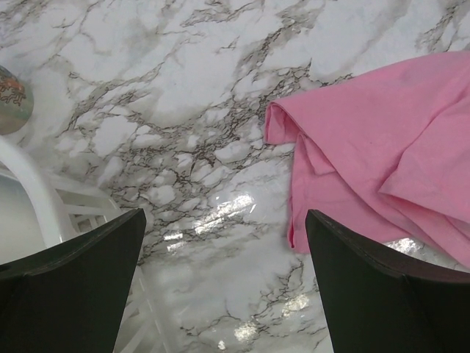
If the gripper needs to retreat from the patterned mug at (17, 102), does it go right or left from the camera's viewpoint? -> right
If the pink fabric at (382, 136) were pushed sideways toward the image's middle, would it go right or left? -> left
